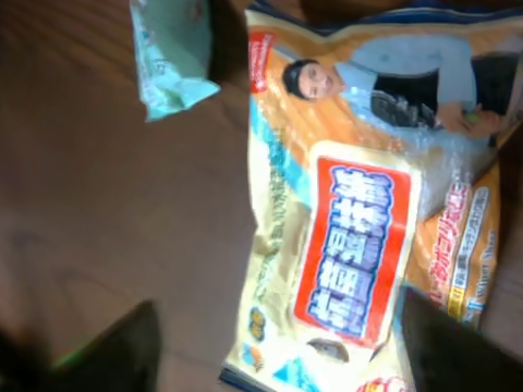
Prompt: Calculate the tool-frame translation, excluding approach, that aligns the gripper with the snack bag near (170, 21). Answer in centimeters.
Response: It's 5.6 cm left and 7.8 cm up.

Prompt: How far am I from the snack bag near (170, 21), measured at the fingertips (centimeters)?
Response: Around 17.2 cm to the snack bag near (170, 21).

